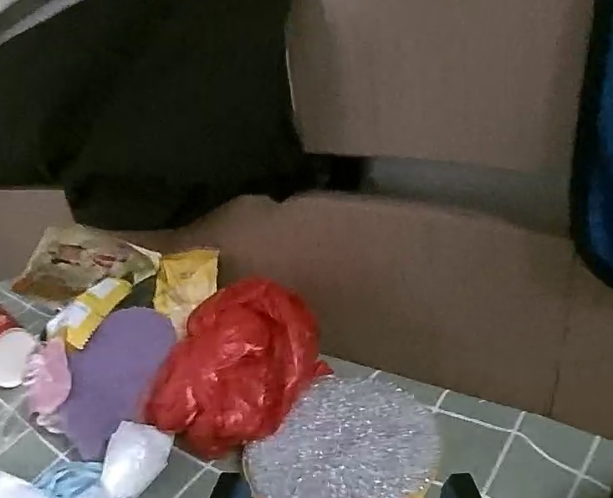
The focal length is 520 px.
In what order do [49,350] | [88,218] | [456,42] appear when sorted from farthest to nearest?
1. [88,218]
2. [49,350]
3. [456,42]

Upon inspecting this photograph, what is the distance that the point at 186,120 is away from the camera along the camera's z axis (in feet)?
0.971

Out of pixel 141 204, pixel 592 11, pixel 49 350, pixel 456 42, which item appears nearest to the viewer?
pixel 592 11

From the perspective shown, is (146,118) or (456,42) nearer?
(456,42)

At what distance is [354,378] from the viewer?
318mm

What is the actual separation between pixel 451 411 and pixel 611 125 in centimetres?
18.4

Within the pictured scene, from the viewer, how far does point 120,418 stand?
0.270 meters

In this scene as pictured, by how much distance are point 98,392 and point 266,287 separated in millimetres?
119

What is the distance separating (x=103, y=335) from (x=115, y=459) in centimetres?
9.5

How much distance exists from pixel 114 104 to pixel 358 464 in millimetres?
277

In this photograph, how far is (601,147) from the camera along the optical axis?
0.183m

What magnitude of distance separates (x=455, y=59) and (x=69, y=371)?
276 mm

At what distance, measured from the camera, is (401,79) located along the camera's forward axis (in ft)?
0.776

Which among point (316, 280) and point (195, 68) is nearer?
point (195, 68)

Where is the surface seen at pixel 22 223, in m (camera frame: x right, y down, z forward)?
(-0.345, -0.046, 0.560)

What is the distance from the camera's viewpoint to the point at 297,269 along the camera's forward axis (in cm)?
33.3

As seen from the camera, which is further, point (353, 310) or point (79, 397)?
point (353, 310)

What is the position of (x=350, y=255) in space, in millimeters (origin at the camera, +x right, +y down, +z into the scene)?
(26, 4, 303)

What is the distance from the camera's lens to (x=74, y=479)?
224 millimetres

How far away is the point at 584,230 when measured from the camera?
202 mm

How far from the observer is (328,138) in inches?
10.88

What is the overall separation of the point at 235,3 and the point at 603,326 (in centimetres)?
25.0

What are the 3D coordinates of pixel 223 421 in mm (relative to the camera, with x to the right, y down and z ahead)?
(-45, 89, 257)
